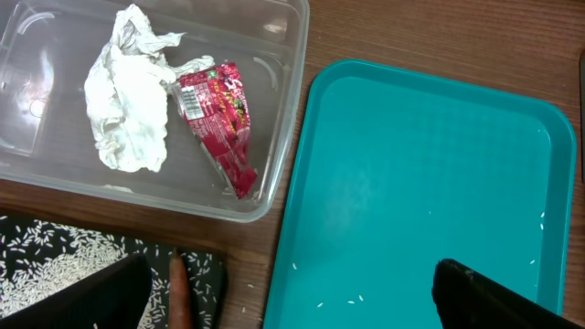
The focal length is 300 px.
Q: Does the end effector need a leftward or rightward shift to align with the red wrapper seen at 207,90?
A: left
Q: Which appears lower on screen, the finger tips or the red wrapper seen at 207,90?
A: the finger tips
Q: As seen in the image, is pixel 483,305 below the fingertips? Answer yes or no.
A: yes
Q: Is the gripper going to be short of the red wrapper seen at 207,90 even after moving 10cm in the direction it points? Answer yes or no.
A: yes
